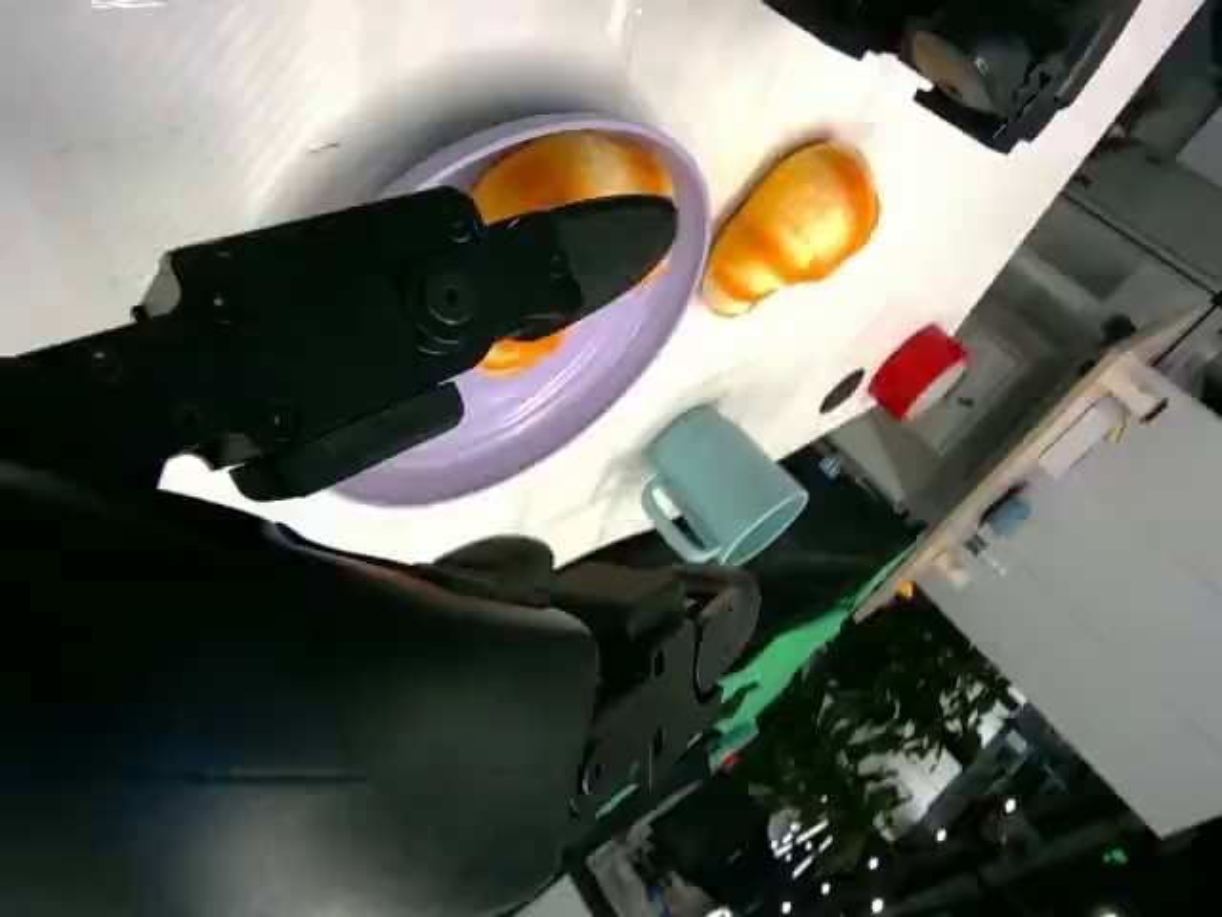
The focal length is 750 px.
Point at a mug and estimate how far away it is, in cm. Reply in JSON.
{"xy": [736, 497], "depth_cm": 51.3}
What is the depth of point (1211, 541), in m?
1.778
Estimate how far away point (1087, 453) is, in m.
1.883
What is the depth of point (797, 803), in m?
3.908
